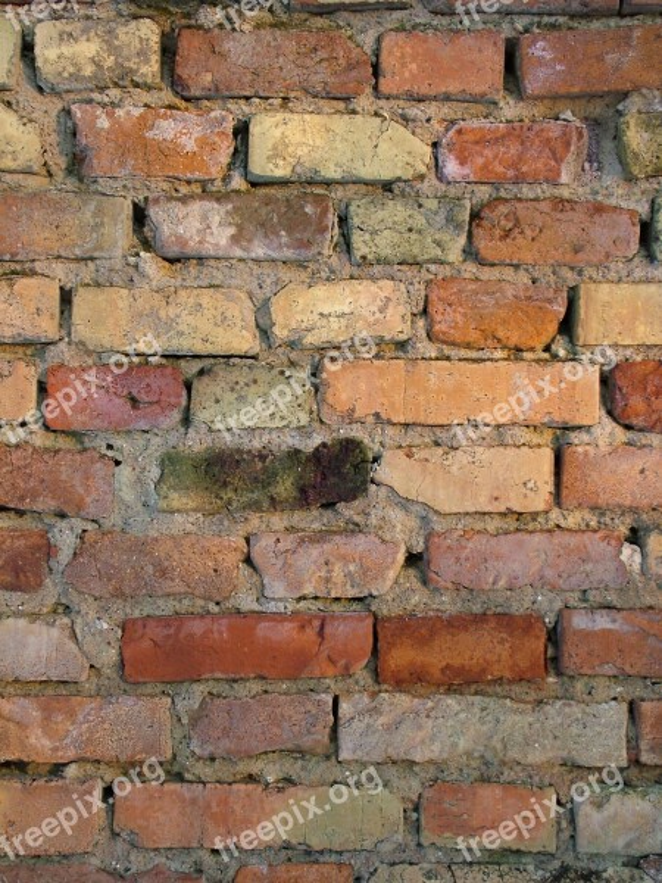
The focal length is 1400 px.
Which measures more along its longest side: the brick at x=480, y=729 or the red brick at x=246, y=646? Tell me briefly.
bigger is the brick

How far does the brick at x=480, y=729 lie from the point of view of this shot? Report lengths in cm. Tell me briefly.
Somewhere near 125 cm.

What is the real-world size of the brown brick at x=461, y=392 at its longest? Report lengths in cm. Tell me briefly.
I make the brown brick at x=461, y=392 about 25 cm.

How far away does the brown brick at x=461, y=392 sit from the point where this was shot? Report lengths in cm. Tell me briefly.
Its depth is about 124 cm.

